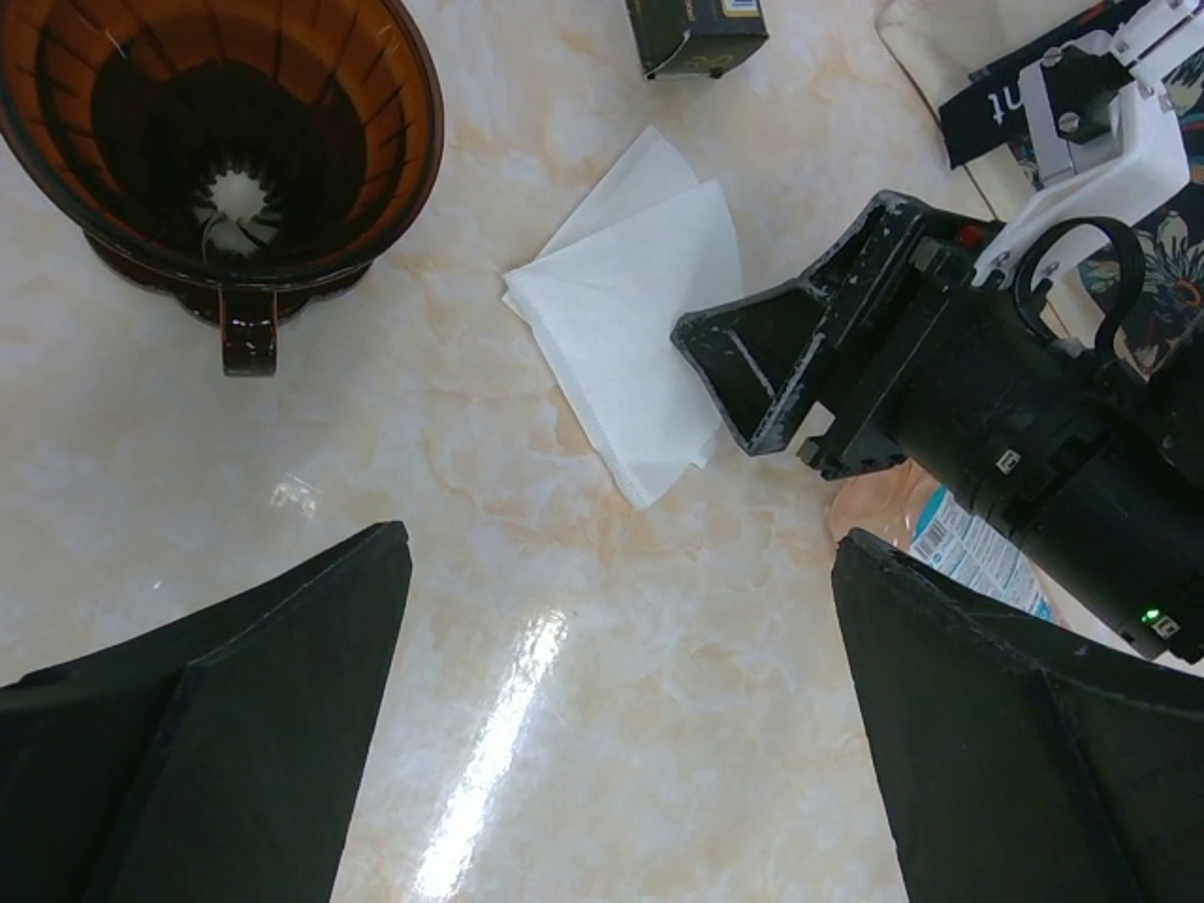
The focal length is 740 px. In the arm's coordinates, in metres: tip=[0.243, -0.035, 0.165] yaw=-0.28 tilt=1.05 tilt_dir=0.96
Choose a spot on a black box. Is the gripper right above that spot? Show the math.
Black box: at (687, 38)
Spot straight below the gripper: (430, 534)
Gap right in the image ≈ 0.091 m
Gap up in the image ≈ 0.205 m
Image right, in the arm's axes = (cos(yaw), sin(yaw)) = (cos(-0.28), sin(-0.28)) = (0.961, -0.276)
Image up, in the arm's axes = (-sin(yaw), cos(yaw)) = (0.276, 0.961)
Move = gap right × image right + gap up × image up = 0.091 × (0.961, -0.276) + 0.205 × (0.276, 0.961) = (0.144, 0.172) m
Target = tip + move = (0.243, -0.035) + (0.144, 0.172) = (0.387, 0.137) m
Length of the move = √(0.144² + 0.172²) = 0.224 m
Lined up (within 0.02 m)? 0.224 ≥ 0.02, so no
